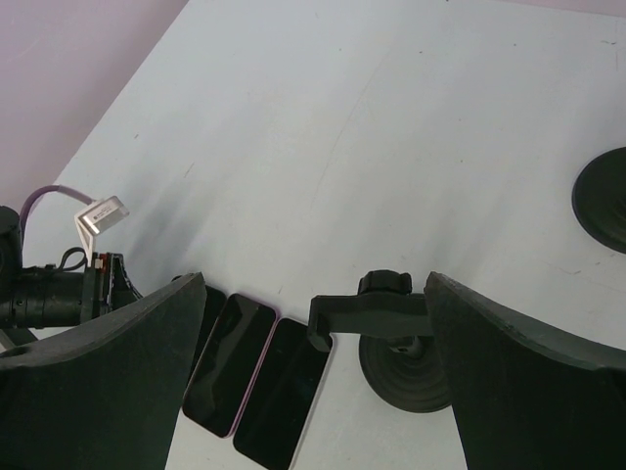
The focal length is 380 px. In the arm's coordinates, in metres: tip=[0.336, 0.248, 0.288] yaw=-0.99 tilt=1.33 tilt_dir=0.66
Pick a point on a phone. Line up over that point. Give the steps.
Phone: at (270, 428)
Where the gripper would land: (350, 314)
Gap right in the picture ≈ -0.137 m
Gap up in the picture ≈ -0.062 m
Picture right, in the arm's axes = (cos(yaw), sin(yaw)) = (cos(-0.99), sin(-0.99)) = (0.549, -0.836)
Picture up, in the arm's axes = (-sin(yaw), cos(yaw)) = (0.836, 0.549)
Move = gap right · picture right + gap up · picture up = -0.137 · (0.549, -0.836) + (-0.062) · (0.836, 0.549) = (-0.127, 0.080) m
Target = tip + move = (0.336, 0.248) + (-0.127, 0.080) = (0.209, 0.328) m
Distance to move = √((-0.127)² + 0.080²) = 0.150 m
Lined up already (within 0.02 m)? 0.150 ≥ 0.02, so no
